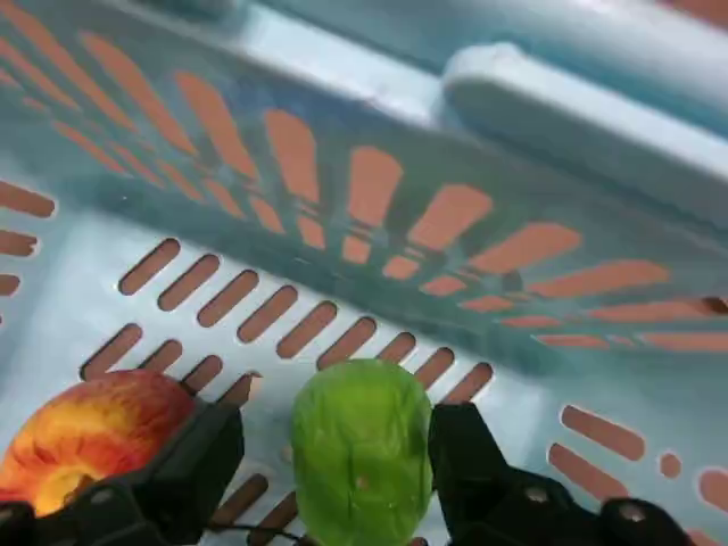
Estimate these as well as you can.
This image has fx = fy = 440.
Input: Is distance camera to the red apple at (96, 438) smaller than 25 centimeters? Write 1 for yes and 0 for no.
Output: 1
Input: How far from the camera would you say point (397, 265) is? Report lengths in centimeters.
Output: Approximately 17.4 centimeters.
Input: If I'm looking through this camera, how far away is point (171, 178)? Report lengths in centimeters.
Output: About 17.7 centimeters from the camera.
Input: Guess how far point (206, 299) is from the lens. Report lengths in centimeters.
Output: Roughly 22.4 centimeters.
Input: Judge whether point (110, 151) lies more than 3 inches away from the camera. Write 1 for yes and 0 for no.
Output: 1
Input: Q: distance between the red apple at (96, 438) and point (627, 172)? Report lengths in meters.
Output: ~0.183 meters
